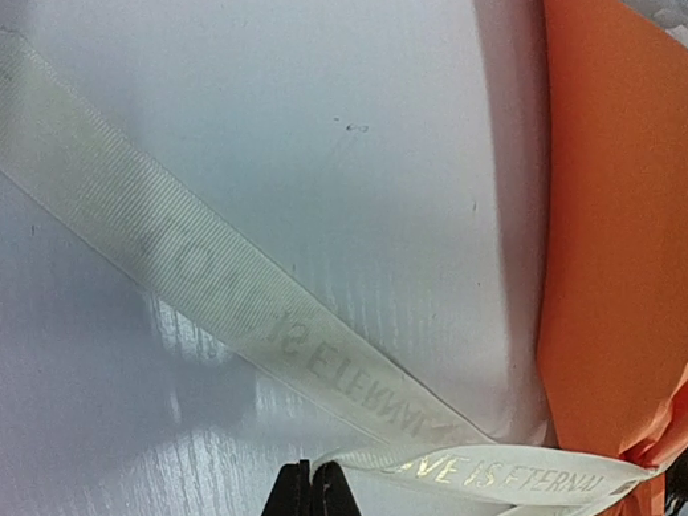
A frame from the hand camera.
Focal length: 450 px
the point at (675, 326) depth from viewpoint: 13 cm
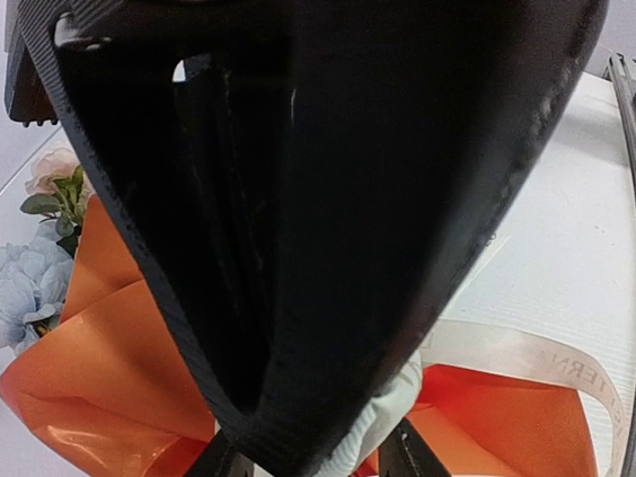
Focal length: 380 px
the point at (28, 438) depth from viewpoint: 22 cm
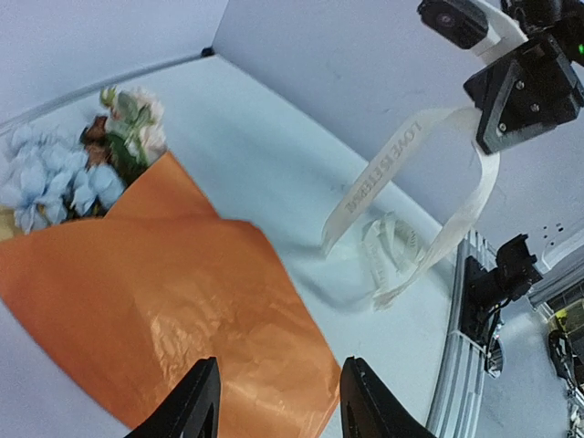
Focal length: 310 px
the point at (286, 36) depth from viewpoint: 60 cm
